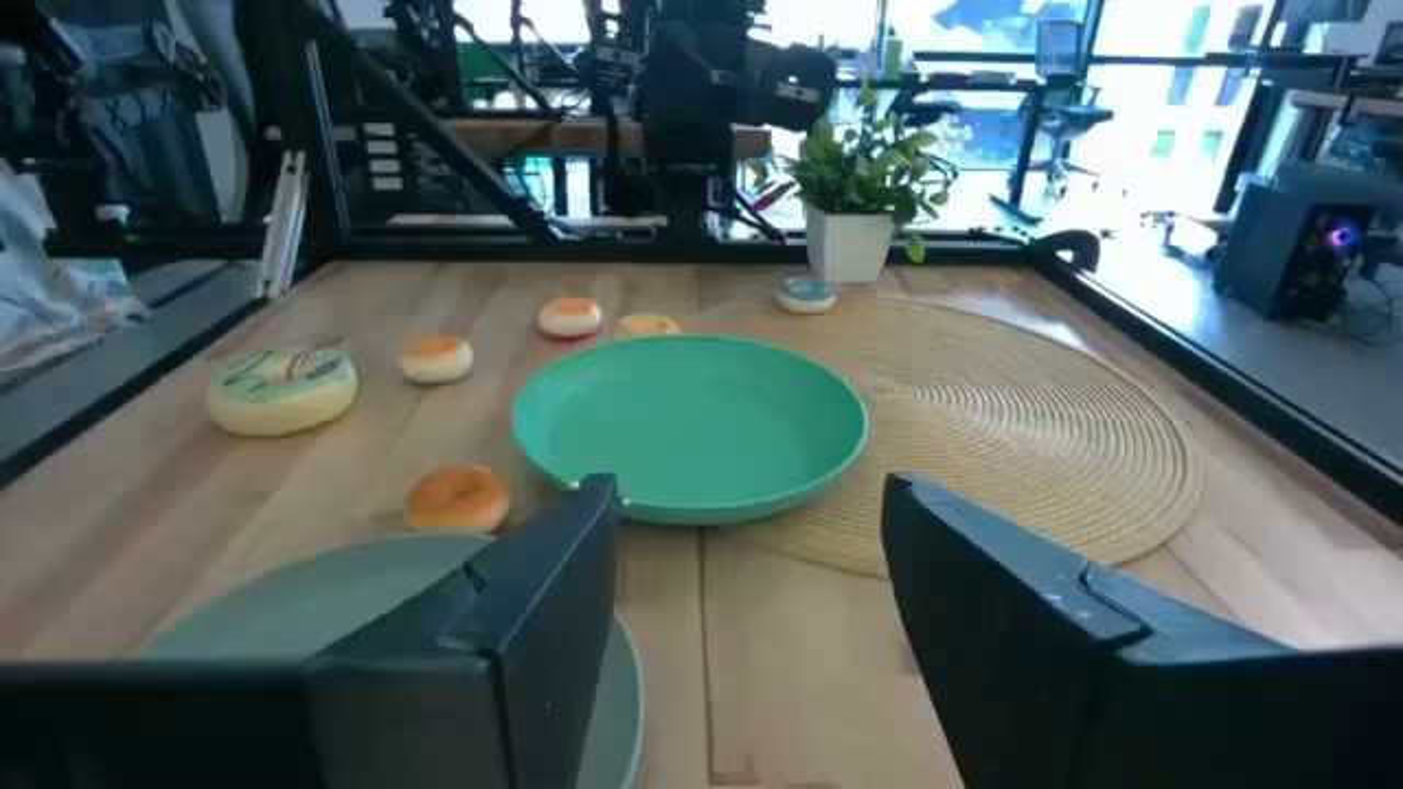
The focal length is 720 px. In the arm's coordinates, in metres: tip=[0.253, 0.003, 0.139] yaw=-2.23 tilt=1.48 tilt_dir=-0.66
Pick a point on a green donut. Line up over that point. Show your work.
Green donut: pixel (283, 389)
Where the gripper would land: below the image
Error right in the image ≈ -0.257 m
Error up in the image ≈ 0.288 m
Image right, in the arm's axes = (cos(yaw), sin(yaw)) = (cos(-2.23), sin(-2.23)) = (-0.612, -0.790)
Image up, in the arm's axes = (-sin(yaw), cos(yaw)) = (0.790, -0.612)
Move = error right · image right + error up · image up = -0.257 · (-0.612, -0.790) + 0.288 · (0.790, -0.612) = (0.385, 0.027) m
New position = tip + move = (0.253, 0.003) + (0.385, 0.027) = (0.638, 0.030) m
Length of the move = √(0.385² + 0.027²) = 0.386 m
Lined up before moving (within 0.02 m)? 0.386 ≥ 0.02, so no
